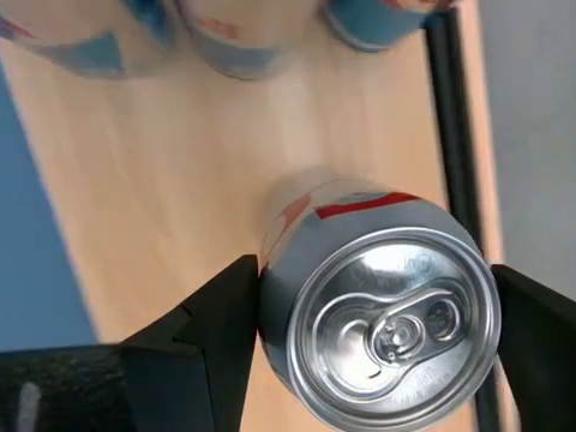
Q: How much more must the gripper move forward for its fingers to be level with the silver canned beverage near (x=245, y=30)?
A: 3.0 cm
Q: Verify: TCP axis passes within 4.4 cm of the blue-tabbed can near (x=370, y=23). (Y/N)
A: N
Q: Give me the in-plane correction for aiming the gripper at the silver canned beverage near (x=245, y=30).
A: Left 3.9 cm and up 6.7 cm
Q: Along the gripper's pointing direction, would the blue-tabbed can near (x=370, y=23) lie beyond a 4.8 cm advance? (Y/N)
A: Y
